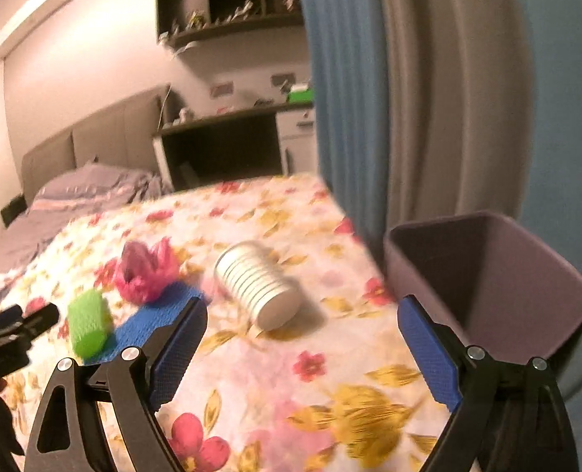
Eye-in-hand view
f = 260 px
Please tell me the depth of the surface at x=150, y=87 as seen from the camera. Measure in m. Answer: ~1.522 m.
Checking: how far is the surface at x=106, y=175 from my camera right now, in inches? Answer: ~54.1 in.
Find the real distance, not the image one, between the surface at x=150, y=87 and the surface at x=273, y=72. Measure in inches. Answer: ~37.8 in.
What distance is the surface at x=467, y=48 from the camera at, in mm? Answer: ~227 mm.
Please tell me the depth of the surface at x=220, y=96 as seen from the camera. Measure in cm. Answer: ~166.6 cm.
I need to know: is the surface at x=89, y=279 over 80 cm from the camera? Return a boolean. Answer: False
